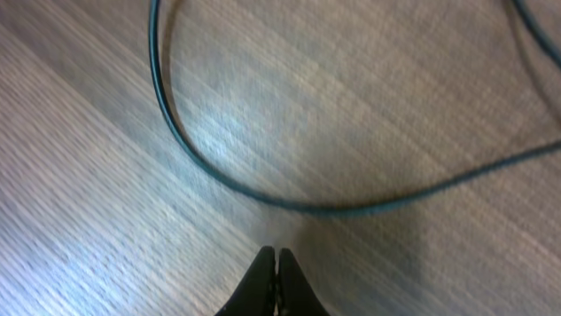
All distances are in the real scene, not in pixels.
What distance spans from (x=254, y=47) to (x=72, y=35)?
79 mm

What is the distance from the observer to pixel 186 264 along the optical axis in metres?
0.12

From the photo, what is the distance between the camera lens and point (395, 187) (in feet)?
0.40

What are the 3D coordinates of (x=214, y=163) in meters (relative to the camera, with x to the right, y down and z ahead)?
(-0.027, 0.002, 0.120)

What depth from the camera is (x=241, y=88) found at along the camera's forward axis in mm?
124

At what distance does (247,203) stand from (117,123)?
6.5 centimetres

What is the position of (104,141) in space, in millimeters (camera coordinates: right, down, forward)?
(-74, -7, 120)

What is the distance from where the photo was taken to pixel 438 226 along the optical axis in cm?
12.1

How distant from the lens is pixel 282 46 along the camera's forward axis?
126 millimetres

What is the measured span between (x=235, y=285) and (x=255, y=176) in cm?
4.5

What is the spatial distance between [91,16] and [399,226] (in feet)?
0.53

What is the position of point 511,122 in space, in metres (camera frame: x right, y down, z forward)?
(0.103, -0.016, 0.126)

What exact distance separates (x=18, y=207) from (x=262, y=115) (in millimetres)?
107

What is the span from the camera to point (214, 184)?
119mm

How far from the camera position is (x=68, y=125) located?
120 mm

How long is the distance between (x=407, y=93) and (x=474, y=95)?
1.21 inches

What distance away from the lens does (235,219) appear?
11.9 cm

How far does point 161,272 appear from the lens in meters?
0.12
